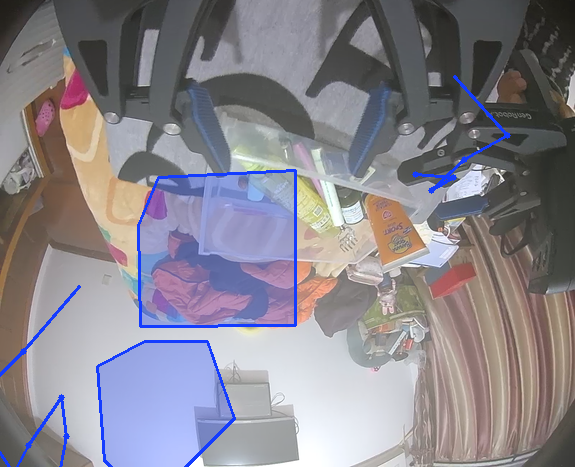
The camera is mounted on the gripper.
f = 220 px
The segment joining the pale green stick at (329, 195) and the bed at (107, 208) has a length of 55 cm.
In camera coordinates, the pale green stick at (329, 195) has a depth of 27 cm.
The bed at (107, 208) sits 43 cm from the camera.
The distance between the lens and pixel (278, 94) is 19 cm.
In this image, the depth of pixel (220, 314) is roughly 77 cm.
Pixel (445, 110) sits 6 cm from the camera.
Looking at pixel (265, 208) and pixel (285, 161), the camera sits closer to pixel (285, 161).
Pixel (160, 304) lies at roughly 82 cm from the camera.
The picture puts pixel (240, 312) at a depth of 75 cm.
